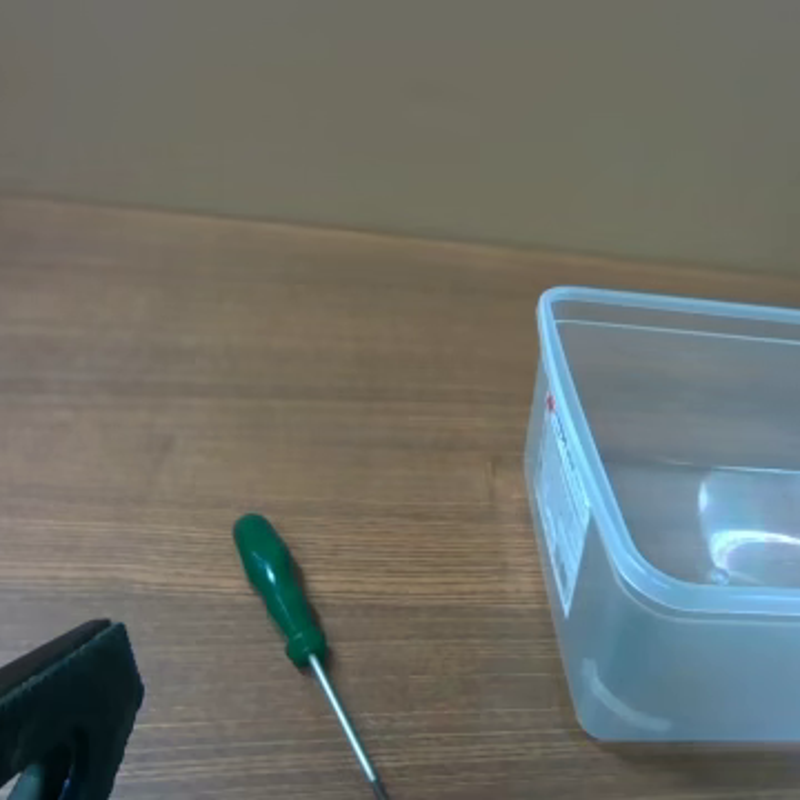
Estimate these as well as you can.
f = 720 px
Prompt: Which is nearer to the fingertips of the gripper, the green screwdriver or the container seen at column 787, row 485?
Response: The nearer one: the green screwdriver.

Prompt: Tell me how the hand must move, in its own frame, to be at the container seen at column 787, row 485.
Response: Go 16.9 cm to the right, 14.6 cm down and 26.9 cm forward.

